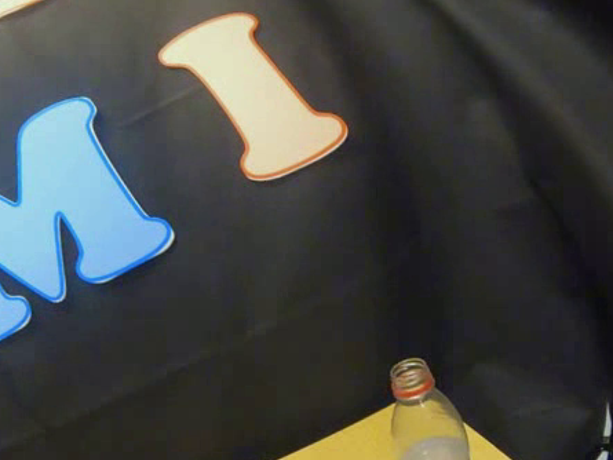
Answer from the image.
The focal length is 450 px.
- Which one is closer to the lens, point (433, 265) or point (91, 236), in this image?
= point (91, 236)
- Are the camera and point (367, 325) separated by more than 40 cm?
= yes
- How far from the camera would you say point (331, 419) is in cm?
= 59.3
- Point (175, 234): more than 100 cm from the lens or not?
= no
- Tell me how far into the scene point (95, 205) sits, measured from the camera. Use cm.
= 53.7
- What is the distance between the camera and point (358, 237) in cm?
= 61.4
